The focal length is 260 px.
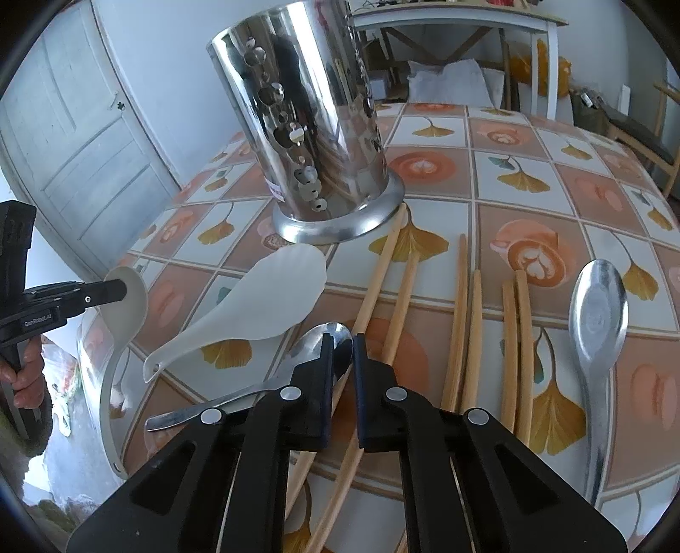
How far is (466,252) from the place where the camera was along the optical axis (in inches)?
6.07

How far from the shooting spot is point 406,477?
5.0 cm

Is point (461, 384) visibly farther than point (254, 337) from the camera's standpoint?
No

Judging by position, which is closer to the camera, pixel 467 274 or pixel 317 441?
pixel 317 441

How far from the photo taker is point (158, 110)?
0.945 m

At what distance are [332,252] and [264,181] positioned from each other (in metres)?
0.168

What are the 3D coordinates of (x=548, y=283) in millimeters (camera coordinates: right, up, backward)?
(123, -2, -126)

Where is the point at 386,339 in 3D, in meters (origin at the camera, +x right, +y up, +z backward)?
(0.020, -0.031, -0.133)

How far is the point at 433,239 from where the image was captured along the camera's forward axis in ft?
0.556

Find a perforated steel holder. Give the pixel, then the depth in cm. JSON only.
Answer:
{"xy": [310, 141], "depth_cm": 14.1}

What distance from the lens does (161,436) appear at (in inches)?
4.75

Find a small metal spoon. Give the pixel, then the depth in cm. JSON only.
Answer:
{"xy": [340, 335], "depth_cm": 12.4}

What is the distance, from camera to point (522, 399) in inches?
3.68

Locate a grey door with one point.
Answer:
(68,141)

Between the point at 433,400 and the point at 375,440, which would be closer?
the point at 375,440

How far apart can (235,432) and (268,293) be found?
0.336ft

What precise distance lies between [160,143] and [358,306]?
1.642 meters

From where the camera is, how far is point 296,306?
0.147 meters

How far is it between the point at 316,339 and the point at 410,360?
4.9 centimetres

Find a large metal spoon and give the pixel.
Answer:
[597,323]

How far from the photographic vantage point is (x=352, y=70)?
12.0 centimetres

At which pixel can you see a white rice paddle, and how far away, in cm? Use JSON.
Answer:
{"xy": [272, 293], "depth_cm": 15.7}
